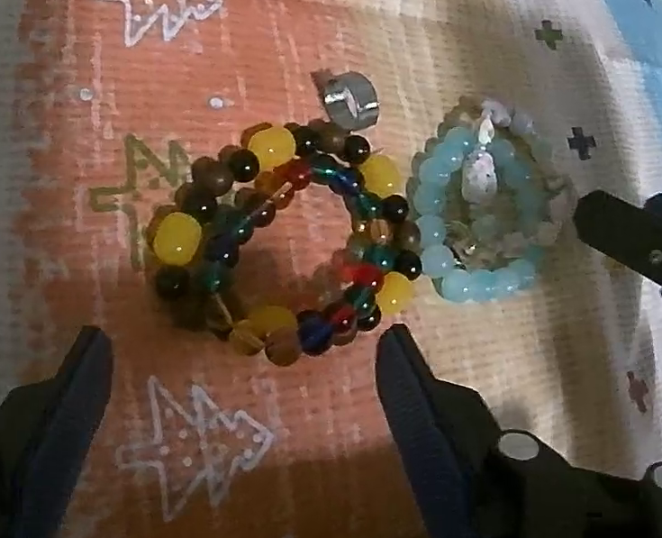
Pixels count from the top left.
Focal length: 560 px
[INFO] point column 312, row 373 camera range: 15.7 centimeters
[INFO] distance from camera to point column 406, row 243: 18.0 centimeters
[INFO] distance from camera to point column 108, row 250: 13.7 centimeters
